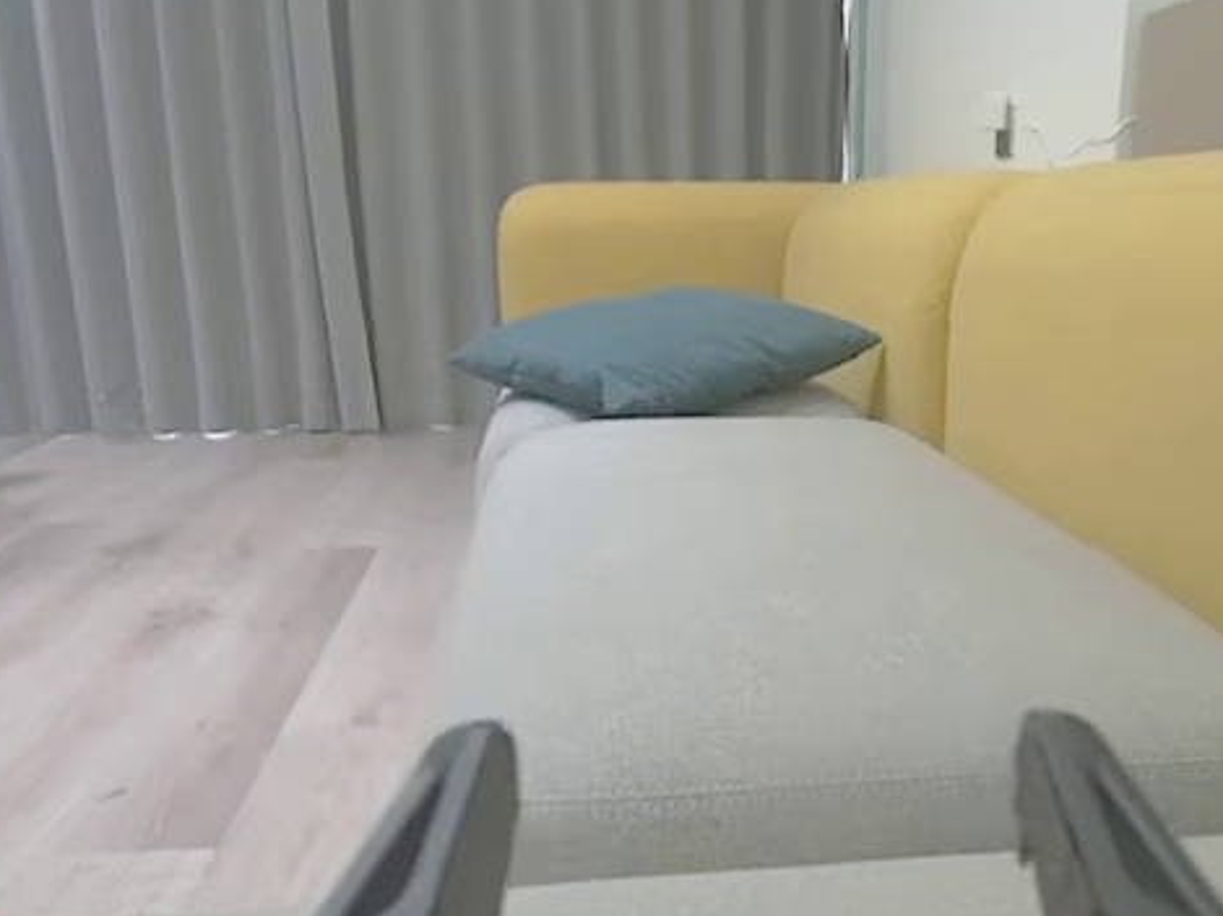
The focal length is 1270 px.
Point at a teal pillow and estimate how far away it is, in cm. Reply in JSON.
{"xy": [670, 352], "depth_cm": 174.5}
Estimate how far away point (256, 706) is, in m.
1.67
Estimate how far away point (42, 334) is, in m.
3.51
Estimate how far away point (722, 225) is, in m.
2.83
